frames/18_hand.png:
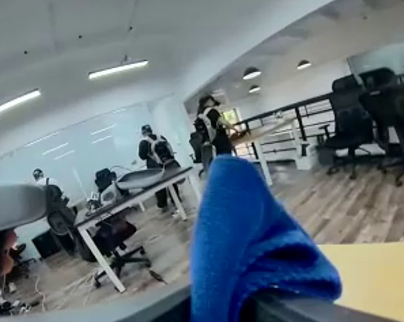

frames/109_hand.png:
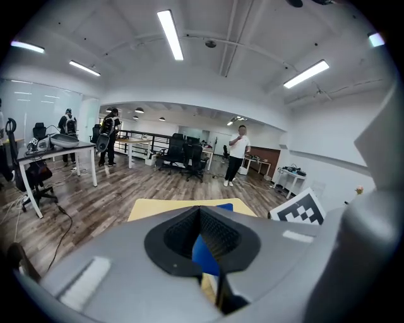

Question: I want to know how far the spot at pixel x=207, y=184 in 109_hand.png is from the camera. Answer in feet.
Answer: approx. 7.8 ft

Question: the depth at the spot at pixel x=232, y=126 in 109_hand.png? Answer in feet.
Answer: approx. 16.0 ft

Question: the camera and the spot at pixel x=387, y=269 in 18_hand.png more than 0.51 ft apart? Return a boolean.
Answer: true

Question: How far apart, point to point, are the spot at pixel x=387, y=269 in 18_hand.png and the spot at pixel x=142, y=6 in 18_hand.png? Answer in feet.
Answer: approx. 15.3 ft

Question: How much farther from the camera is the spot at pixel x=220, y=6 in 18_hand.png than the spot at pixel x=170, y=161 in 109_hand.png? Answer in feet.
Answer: 3.0 ft

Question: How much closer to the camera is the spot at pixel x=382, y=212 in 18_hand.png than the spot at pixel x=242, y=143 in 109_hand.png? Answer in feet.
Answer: 3.5 ft

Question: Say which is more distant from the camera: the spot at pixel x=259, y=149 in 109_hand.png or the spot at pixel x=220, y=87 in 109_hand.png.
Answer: the spot at pixel x=259, y=149 in 109_hand.png

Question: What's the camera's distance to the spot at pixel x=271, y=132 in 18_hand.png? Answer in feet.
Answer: approx. 9.0 ft

